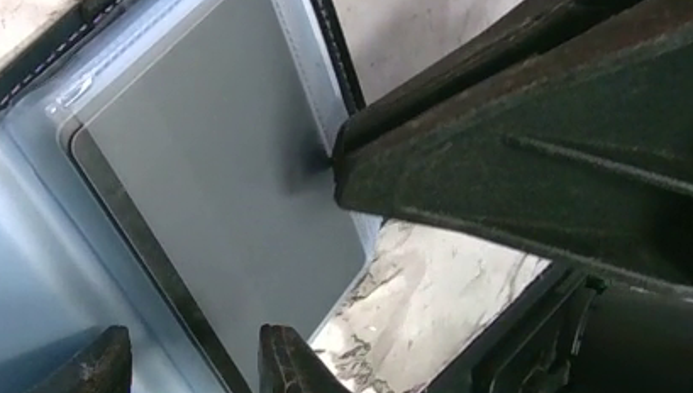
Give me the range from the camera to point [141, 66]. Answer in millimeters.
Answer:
131 millimeters.
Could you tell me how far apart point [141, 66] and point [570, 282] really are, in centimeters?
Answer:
29.1 centimeters.
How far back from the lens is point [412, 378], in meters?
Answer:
0.265 meters.
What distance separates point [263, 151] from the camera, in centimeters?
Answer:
16.1 centimeters.
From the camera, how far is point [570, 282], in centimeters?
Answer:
37.5 centimeters.
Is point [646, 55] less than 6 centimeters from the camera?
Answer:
No.
